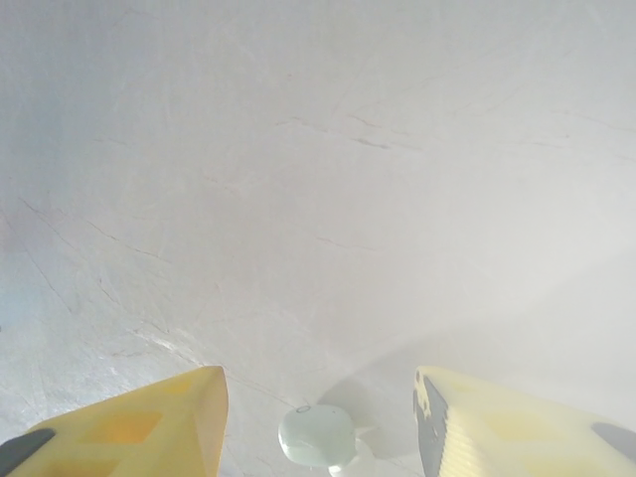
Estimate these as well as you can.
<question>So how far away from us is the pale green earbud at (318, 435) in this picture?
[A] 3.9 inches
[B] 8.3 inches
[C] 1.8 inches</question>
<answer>[A] 3.9 inches</answer>
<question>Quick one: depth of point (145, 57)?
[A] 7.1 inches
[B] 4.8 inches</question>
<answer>[B] 4.8 inches</answer>
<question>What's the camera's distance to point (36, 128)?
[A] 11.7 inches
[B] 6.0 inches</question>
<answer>[B] 6.0 inches</answer>
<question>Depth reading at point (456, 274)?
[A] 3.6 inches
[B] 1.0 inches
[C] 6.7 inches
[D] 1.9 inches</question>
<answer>[A] 3.6 inches</answer>
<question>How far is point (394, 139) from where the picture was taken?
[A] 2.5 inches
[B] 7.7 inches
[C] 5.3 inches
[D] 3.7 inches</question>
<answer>[D] 3.7 inches</answer>
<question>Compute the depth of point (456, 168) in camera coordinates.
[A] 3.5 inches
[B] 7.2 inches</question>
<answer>[A] 3.5 inches</answer>
